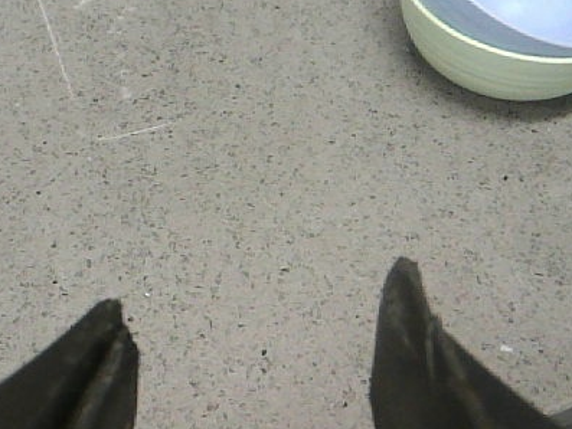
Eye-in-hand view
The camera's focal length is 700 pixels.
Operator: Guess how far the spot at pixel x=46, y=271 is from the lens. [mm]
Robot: 320
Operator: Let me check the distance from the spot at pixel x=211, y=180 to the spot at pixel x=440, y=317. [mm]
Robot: 128
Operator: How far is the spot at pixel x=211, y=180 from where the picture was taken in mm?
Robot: 353
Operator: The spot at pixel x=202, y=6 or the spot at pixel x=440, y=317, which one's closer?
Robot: spot at pixel x=440, y=317
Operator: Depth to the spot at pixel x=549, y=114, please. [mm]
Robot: 386
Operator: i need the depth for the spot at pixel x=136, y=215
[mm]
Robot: 340
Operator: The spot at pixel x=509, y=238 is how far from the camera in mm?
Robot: 339
